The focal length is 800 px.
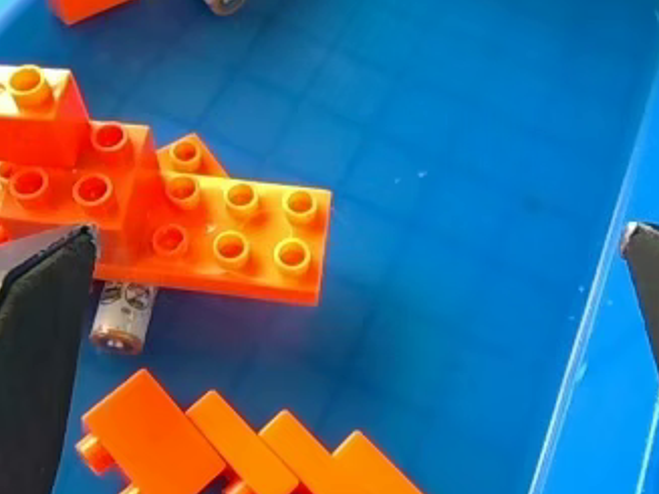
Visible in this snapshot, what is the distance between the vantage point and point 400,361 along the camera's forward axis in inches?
8.00

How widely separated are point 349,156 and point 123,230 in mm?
81

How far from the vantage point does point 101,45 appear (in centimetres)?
23.6

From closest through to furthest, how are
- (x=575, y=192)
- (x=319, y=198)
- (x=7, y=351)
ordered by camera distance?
(x=7, y=351) < (x=319, y=198) < (x=575, y=192)

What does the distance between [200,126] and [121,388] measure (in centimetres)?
8.6

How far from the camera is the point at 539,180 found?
9.22 inches

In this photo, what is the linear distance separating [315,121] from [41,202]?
0.091 metres

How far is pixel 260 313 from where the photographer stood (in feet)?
0.670

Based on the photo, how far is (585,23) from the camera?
267 millimetres

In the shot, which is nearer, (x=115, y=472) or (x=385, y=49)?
(x=115, y=472)

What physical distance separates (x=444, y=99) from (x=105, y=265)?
11.7 cm

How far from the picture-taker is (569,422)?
194mm

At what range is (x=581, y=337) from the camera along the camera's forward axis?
21.2 centimetres

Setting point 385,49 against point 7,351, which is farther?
point 385,49

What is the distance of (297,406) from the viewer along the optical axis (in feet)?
0.637

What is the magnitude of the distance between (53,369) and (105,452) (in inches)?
3.63

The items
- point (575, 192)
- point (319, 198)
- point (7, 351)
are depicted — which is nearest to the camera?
point (7, 351)

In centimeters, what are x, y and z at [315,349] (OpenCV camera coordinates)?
(-0.4, 2.6, 20.2)

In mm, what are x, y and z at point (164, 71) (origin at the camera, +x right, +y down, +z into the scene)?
(-50, -53, 236)

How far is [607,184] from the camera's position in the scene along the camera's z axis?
237 millimetres

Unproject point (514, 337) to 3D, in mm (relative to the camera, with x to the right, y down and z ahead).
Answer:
(48, 23, 210)

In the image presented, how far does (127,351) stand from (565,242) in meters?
0.122
